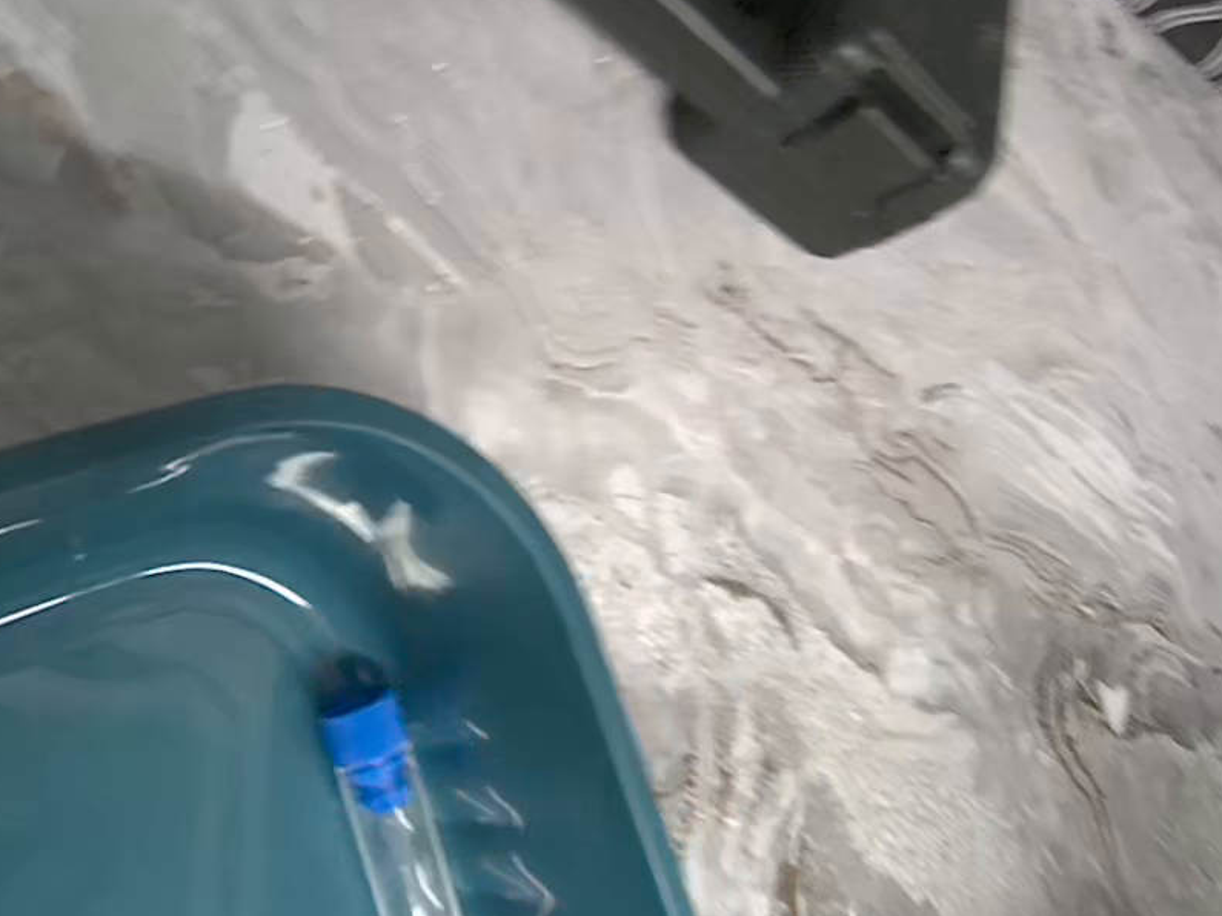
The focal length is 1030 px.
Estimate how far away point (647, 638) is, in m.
0.262
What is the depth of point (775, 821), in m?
0.281
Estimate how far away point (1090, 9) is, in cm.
46.2
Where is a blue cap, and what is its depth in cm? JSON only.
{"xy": [369, 749], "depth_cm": 20.3}
